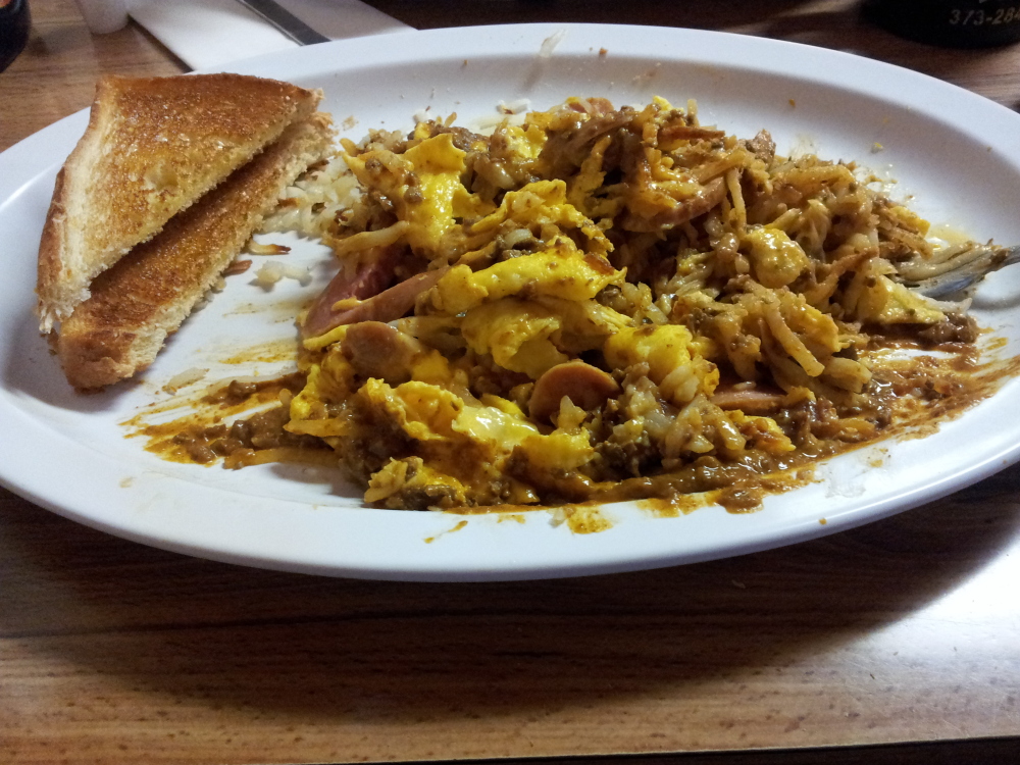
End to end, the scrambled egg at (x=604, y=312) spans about 16.4 centimeters.
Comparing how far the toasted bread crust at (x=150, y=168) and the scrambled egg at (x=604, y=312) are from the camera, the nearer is the scrambled egg.
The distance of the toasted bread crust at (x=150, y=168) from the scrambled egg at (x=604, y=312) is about 16.1 centimeters.
